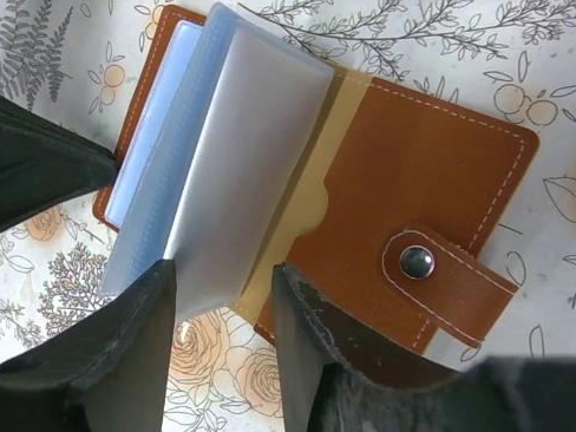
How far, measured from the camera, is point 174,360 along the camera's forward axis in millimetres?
219

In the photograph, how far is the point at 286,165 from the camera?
0.610ft

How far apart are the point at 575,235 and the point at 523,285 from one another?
0.021 metres

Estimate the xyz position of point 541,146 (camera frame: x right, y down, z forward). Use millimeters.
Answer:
(78, -22, 169)

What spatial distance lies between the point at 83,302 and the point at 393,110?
6.63 inches

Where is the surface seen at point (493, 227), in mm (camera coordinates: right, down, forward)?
(65, 4, 172)

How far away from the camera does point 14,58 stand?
0.865ft

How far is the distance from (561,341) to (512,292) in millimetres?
27

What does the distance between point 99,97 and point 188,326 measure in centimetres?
11.8

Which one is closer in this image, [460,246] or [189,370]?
[460,246]

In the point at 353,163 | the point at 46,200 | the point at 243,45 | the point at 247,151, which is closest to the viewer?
the point at 243,45

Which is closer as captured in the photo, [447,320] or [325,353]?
[325,353]

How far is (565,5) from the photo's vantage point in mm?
168

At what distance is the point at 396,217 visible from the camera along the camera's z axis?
180mm

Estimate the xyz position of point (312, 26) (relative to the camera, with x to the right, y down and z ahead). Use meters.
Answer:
(0.009, -0.073, 0.199)

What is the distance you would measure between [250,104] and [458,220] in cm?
7.7

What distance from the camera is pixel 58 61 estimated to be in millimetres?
251

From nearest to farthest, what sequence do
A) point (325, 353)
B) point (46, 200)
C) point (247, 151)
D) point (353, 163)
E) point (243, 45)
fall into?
point (325, 353) < point (243, 45) < point (247, 151) < point (353, 163) < point (46, 200)

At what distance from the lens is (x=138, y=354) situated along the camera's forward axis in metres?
0.087

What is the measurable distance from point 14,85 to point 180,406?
0.192m

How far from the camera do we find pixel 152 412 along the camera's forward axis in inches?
4.03

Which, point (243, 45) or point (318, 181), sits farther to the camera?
point (318, 181)

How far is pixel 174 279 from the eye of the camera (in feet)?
0.439
